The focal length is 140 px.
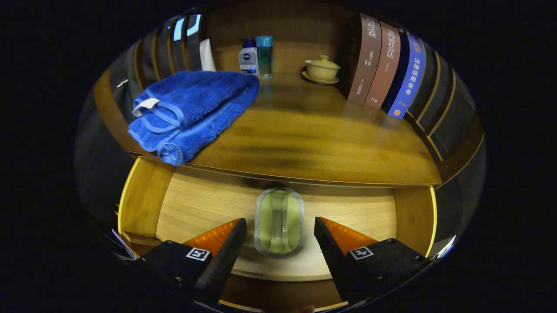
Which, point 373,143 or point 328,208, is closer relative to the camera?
point 373,143

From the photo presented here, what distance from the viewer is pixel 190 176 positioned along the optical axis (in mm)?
242

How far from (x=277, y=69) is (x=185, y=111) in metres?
0.318

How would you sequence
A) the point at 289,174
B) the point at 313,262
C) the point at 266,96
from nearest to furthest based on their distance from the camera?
the point at 289,174 < the point at 313,262 < the point at 266,96

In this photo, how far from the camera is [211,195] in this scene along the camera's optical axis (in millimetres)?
222

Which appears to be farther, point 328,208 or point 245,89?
point 328,208

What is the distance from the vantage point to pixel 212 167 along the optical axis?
13.2 centimetres

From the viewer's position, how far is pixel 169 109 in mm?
118

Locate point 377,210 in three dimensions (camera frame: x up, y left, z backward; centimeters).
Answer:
(-10.0, -17.3, -20.1)

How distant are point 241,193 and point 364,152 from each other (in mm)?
194

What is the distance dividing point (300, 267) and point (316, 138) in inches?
8.32

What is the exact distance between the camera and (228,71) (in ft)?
1.049

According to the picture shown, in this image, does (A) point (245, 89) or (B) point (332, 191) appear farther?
(B) point (332, 191)

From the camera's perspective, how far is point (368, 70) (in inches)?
6.10

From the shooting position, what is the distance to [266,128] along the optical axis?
169 millimetres

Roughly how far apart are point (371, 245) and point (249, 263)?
18.2 centimetres

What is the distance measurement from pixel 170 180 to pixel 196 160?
7.23 inches

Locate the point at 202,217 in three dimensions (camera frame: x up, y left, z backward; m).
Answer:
(-0.108, 0.137, -0.200)

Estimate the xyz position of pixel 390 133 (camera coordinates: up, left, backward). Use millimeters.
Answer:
(53, -173, -176)

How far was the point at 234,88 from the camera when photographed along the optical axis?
154mm

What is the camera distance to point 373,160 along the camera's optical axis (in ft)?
0.465

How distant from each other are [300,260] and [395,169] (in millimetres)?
193

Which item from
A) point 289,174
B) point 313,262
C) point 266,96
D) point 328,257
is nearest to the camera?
point 328,257
